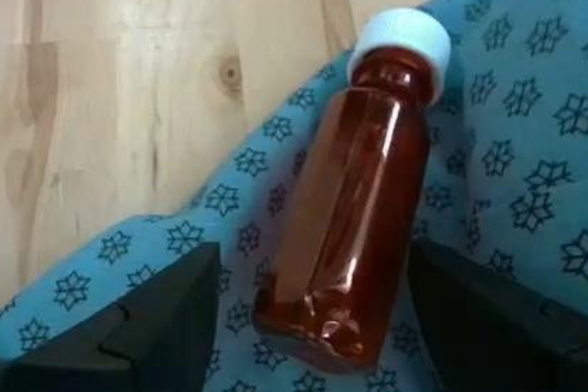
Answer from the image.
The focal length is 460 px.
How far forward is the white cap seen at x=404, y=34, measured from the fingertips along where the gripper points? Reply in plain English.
Around 45 mm to go.
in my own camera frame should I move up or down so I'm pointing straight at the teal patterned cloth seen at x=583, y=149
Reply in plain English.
Camera frame says up.
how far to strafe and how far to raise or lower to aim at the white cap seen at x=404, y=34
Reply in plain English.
That's 25 mm to the right and 51 mm up.
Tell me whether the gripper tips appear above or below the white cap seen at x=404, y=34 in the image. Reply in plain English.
In the image, the gripper tips are below the white cap seen at x=404, y=34.
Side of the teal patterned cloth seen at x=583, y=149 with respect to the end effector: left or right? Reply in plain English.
Right, no doubt.
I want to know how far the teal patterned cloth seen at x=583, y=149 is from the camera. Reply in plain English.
The depth is 95 mm.
